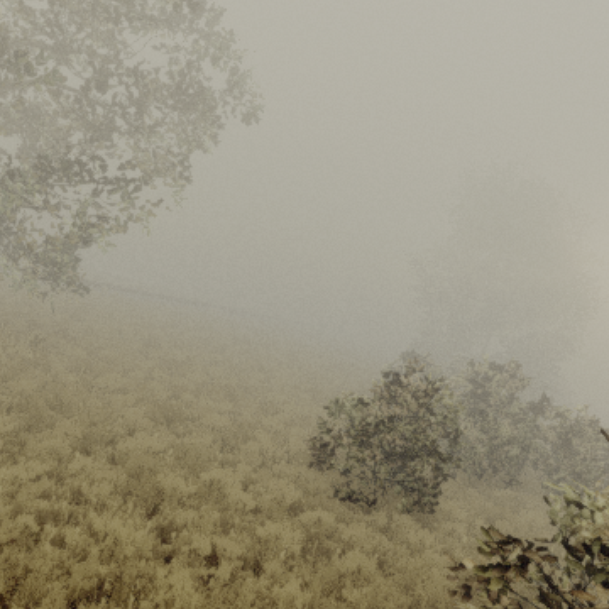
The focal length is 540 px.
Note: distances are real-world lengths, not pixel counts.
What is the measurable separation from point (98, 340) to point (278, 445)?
954 centimetres

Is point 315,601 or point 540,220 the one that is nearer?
point 315,601

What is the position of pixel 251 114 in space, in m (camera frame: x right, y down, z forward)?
(-1.68, -5.98, 16.73)

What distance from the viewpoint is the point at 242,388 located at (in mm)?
19320

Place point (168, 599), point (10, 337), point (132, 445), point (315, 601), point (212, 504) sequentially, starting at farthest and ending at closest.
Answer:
point (10, 337) → point (132, 445) → point (212, 504) → point (315, 601) → point (168, 599)

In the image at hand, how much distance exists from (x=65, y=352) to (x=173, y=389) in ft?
13.6

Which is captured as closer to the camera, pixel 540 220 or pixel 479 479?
pixel 479 479

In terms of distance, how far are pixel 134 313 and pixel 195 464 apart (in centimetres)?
2229

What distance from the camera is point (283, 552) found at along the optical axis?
7524mm

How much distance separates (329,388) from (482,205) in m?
30.1

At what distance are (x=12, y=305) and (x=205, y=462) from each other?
46.6 ft

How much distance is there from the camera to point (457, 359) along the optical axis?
34.9 meters

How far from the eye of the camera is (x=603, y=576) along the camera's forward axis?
455 cm

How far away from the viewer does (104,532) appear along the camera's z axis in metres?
6.58

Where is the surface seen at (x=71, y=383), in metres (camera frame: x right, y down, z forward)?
(-5.67, 1.90, 13.19)

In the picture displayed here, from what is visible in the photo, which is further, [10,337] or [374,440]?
[10,337]

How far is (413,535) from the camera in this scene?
9.23 metres

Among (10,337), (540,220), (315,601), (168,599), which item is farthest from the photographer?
(540,220)
